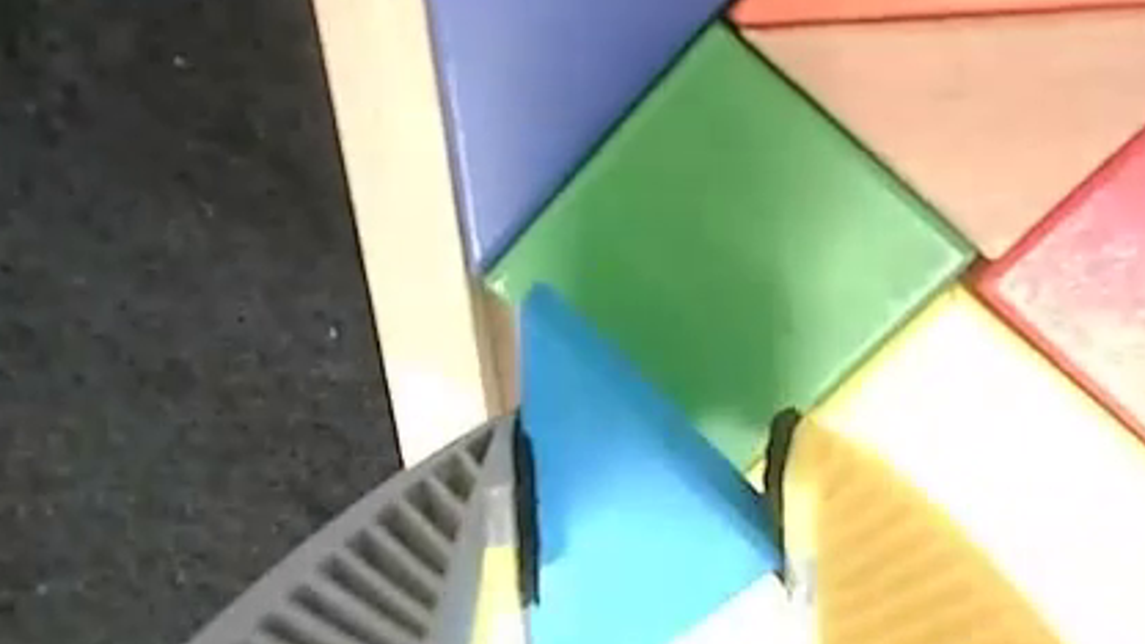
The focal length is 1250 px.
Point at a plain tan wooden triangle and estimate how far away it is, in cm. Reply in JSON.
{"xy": [1022, 105], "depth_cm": 12.6}
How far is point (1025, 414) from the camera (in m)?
0.141
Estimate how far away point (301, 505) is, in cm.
15.3
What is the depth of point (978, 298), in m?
0.135
